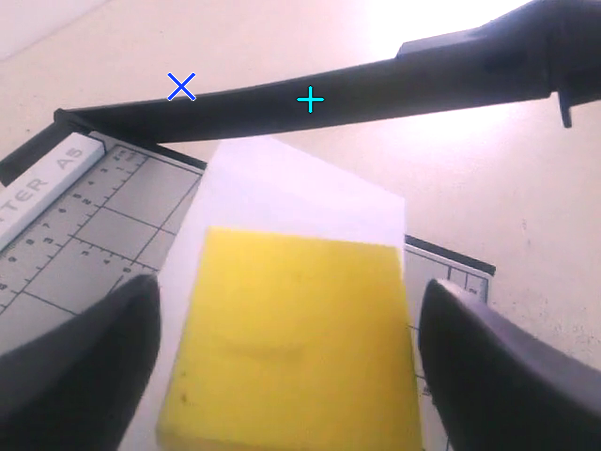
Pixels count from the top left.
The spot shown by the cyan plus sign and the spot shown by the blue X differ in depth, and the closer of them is the spot shown by the cyan plus sign.
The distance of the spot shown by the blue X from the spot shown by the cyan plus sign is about 188mm.
